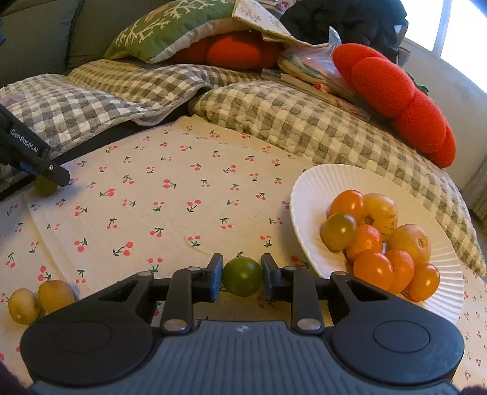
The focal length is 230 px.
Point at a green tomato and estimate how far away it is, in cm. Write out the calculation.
Position in the image: (242, 273)
Edges: (242, 256), (242, 297)
Size in pixels = 297 - 256 = 41 px
True size ~ 2.5 cm
Distance = focal length * true size / size in pixels = 230 * 2.5 / 41 = 14.0 cm
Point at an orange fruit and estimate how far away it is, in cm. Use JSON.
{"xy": [401, 261], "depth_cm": 14.3}
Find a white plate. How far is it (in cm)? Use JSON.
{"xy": [317, 187], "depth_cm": 21.3}
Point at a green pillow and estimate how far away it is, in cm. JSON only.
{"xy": [178, 23], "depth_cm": 33.5}
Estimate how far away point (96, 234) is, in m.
0.166
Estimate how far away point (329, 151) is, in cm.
29.7
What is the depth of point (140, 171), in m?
0.239
